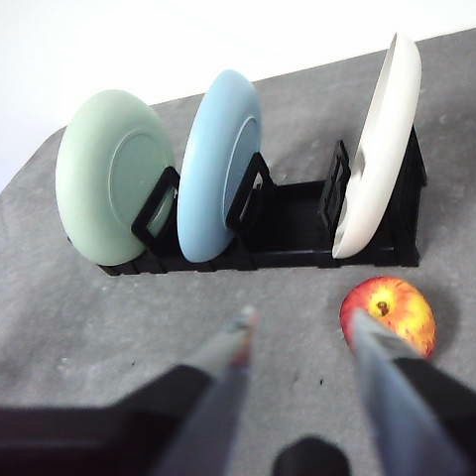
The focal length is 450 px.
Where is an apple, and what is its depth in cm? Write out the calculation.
Position in the image: (392, 299)
Opposite edges: (340, 308), (434, 320)
Size in pixels = √((434 - 340)² + (320 - 308)²) = 95 px
Real size ≈ 6.9 cm
Depth = focal length × real size / size in pixels = 450 × 6.9 / 95 = 32.7 cm
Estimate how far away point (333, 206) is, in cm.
45.3
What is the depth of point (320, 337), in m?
0.41
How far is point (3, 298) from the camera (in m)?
0.64
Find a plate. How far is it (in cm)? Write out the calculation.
Position in the image: (116, 151)
Opposite edges: (82, 254), (135, 98)
Size in pixels = √((135 - 82)² + (254 - 98)²) = 165 px
Real size ≈ 17.9 cm
Depth = focal length × real size / size in pixels = 450 × 17.9 / 165 = 48.8 cm
